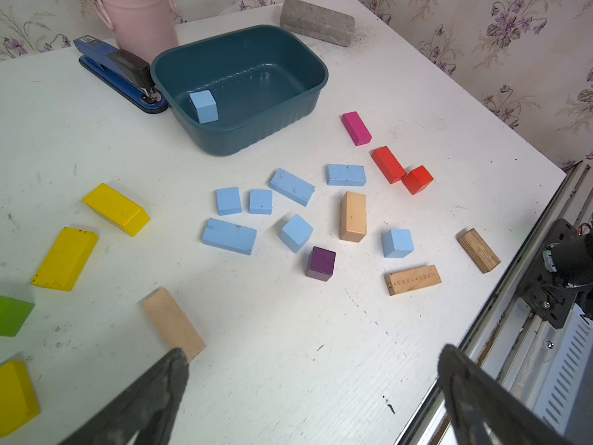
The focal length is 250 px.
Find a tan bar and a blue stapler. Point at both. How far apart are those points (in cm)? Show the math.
Tan bar: pixel (174, 329), depth ≈ 26.0 cm
Blue stapler: pixel (117, 71), depth ≈ 36.0 cm
Gap in the image plane ≈ 33.0 cm
Depth gap = 36.0 − 26.0 = 10.0 cm
Total distance = √(gap in the image plane² + depth gap²) = √(33.0² + 10.0²) = 34.5 cm
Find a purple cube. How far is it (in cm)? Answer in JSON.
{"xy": [321, 263], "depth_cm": 30.9}
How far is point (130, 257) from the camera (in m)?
0.294
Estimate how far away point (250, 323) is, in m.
0.290
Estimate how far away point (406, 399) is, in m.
0.289
